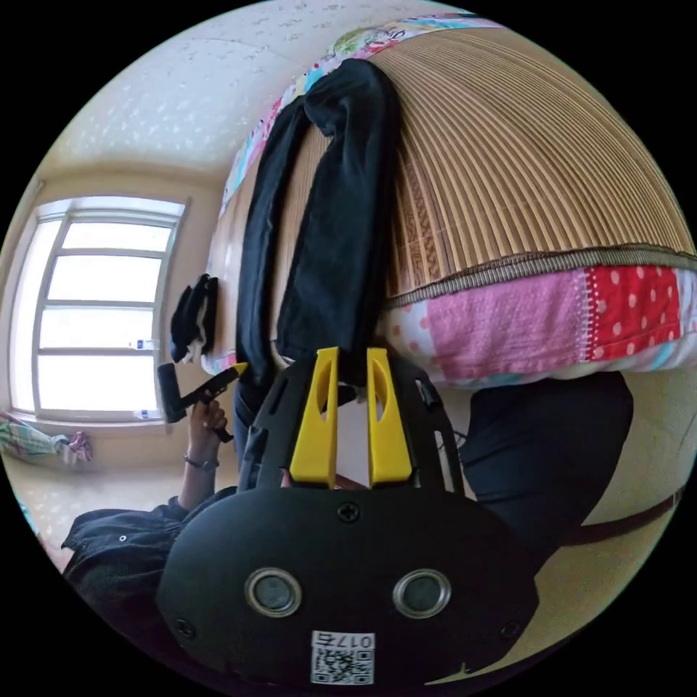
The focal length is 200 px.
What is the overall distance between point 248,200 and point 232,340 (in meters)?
0.46

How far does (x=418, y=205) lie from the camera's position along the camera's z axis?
137 mm

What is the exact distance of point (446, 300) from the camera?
0.425 ft

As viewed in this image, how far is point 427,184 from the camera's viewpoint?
129 millimetres

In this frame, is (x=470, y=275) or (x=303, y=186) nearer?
(x=470, y=275)

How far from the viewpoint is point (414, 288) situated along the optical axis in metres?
0.15

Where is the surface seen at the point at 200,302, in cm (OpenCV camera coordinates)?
(-55.5, -19.6, 63.7)

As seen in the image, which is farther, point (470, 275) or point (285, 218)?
point (285, 218)

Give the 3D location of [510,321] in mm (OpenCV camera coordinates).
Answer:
(103, -21, 104)

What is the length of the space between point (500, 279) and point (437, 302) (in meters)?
0.05

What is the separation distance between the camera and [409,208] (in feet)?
0.47

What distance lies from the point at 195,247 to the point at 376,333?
5.669 ft

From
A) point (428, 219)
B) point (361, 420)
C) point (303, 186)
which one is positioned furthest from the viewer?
point (361, 420)

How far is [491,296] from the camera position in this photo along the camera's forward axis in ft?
0.35

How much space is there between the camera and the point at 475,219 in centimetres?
10.6

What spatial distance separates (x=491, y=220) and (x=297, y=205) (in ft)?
0.93

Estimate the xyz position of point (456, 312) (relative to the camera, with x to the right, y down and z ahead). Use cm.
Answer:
(7.5, -2.9, 12.7)

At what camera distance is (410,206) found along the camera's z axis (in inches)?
5.60

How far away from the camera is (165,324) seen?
1069mm

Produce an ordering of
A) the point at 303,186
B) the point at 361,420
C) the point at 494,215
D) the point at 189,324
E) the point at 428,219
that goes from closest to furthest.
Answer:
the point at 494,215 → the point at 428,219 → the point at 303,186 → the point at 189,324 → the point at 361,420

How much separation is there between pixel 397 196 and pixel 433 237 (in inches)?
2.45

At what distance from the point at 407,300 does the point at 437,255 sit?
4.1 cm

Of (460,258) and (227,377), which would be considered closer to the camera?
(460,258)
